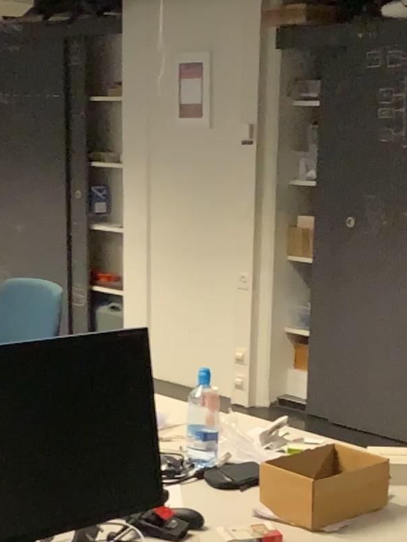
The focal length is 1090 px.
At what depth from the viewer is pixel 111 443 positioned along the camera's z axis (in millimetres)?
1971

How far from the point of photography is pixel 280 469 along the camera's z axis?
7.48ft

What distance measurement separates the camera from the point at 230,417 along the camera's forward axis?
273 centimetres

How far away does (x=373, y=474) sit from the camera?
2.29m
